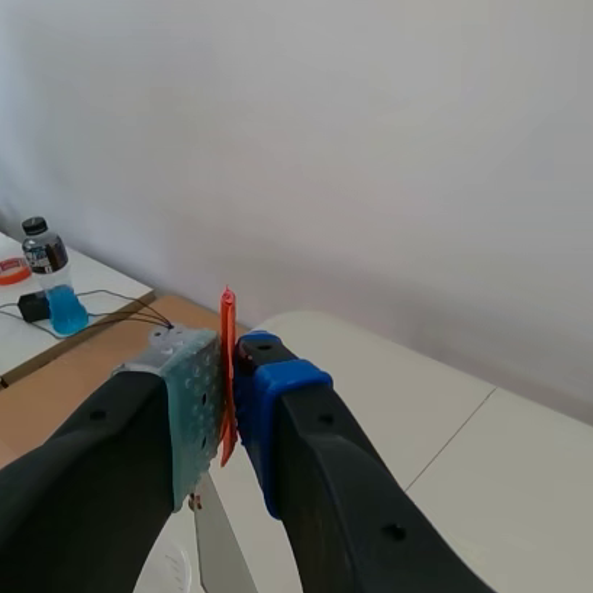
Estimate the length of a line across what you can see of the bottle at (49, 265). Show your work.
Actual size ≈ 22.9 cm
Endpoints: (31, 217), (76, 332)
Apparent size = sqrt((76 - 31)^2 + (332 - 217)^2) = 123 px
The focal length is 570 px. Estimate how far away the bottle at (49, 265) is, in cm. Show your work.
Distance from the camera = focal length * actual size / apparent size = 570 * 22.9 / 123 = 106.1 cm
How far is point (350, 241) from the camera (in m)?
0.787
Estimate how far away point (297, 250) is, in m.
0.865
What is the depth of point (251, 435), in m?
0.113
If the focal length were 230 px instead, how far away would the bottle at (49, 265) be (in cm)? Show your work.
Distance from the camera = focal length * actual size / apparent size = 230 * 22.9 / 123 = 42.8 cm
